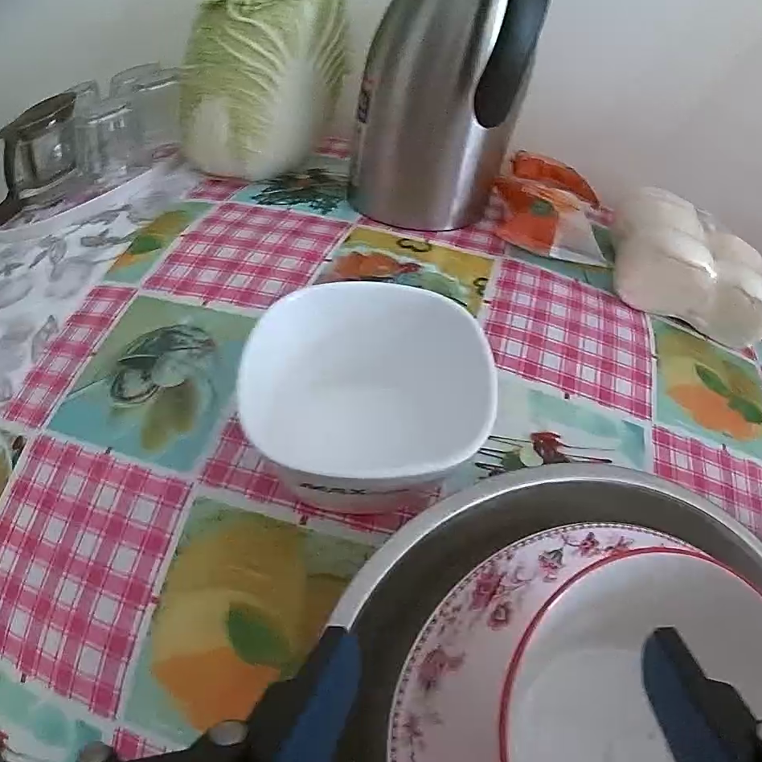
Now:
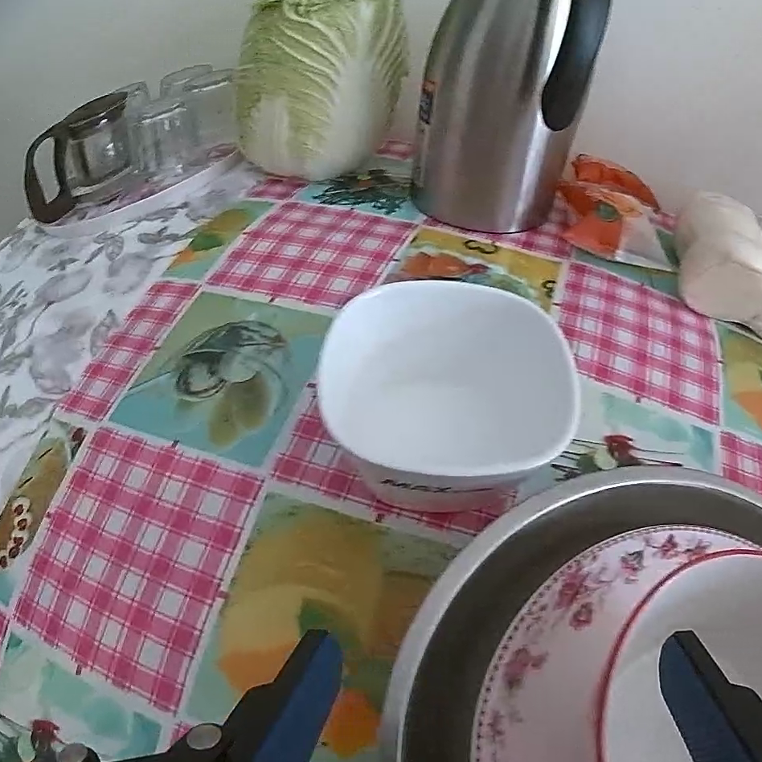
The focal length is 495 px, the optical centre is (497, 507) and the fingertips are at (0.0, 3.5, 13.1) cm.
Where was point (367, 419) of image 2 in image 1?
[288, 422]
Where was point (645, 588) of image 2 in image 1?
[563, 587]
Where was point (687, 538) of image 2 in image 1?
[608, 536]
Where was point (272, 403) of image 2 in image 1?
[202, 407]
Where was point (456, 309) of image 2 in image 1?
[379, 309]
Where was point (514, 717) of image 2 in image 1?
[433, 718]
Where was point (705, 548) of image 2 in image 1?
[626, 545]
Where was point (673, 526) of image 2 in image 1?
[592, 524]
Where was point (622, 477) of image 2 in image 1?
[543, 475]
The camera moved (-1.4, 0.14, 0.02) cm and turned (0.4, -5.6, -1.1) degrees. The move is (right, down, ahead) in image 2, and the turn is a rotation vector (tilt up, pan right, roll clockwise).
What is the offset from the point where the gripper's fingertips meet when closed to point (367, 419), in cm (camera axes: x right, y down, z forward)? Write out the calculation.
Same point in image 1: (288, 422)
Lens distortion: too large to triangulate
Depth ~ 24.7 cm
Right of the camera ~ -6.7 cm
Down from the camera ~ -4.6 cm
Offset = (right, down, depth) - fingertips = (-6.7, -4.6, 24.7) - (0.0, 3.5, 13.1) = (-6.7, -8.1, 11.6) cm
Is that point where the fingertips would close? no
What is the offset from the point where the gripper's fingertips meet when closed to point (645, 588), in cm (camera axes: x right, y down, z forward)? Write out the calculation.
Same point in image 1: (563, 587)
Lens distortion: too large to triangulate
Depth ~ 20.1 cm
Right of the camera ~ 6.3 cm
Down from the camera ~ 3.4 cm
Offset = (right, down, depth) - fingertips = (6.3, 3.4, 20.1) - (0.0, 3.5, 13.1) = (6.3, -0.1, 7.0) cm
Is that point where the fingertips would close? no
